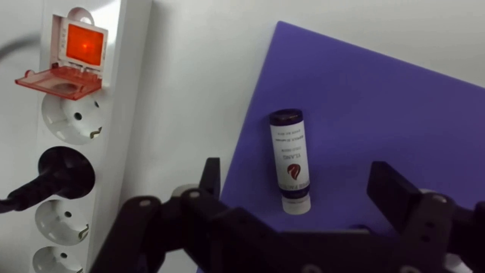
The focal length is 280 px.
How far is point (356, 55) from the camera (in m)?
0.196
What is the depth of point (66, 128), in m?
0.191
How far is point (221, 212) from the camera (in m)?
0.098
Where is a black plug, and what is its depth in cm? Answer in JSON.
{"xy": [66, 172], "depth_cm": 18.2}
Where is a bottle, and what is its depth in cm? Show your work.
Pixel: (291, 155)
Edges: (284, 109), (299, 214)
Span in pixels = √((299 − 284)² + (214 − 109)²) = 106 px
True span ≈ 8.1 cm
Distance from the camera = focal length × true span ÷ span in pixels = 280 × 8.1 ÷ 106 = 21.4 cm
